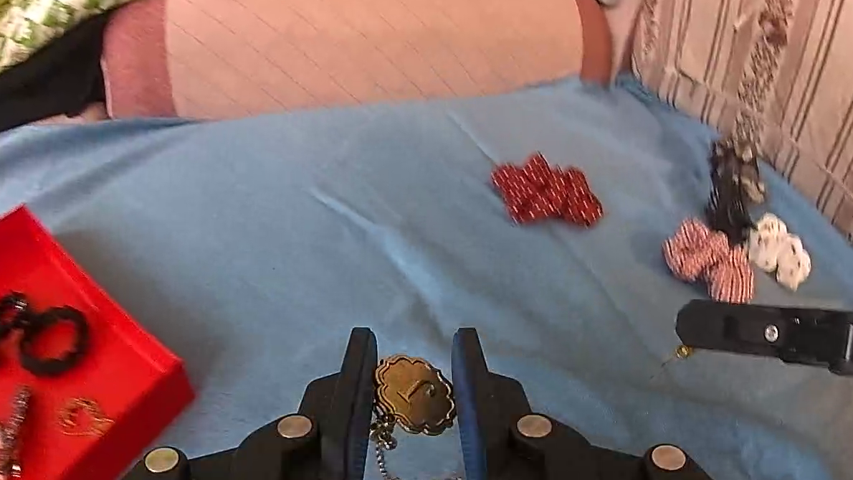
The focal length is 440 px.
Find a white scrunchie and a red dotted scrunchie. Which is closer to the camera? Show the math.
White scrunchie: at (781, 251), depth ≈ 32.1 cm
Red dotted scrunchie: at (548, 197), depth ≈ 35.4 cm
Comparison: 32.1 < 35.4
Closer to the camera: white scrunchie
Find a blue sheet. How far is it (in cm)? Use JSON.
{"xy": [290, 237], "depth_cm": 32.2}
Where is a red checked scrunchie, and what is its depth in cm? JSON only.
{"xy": [709, 258], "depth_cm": 30.5}
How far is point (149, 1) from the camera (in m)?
0.423
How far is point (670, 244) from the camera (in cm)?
34.2
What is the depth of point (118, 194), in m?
0.340
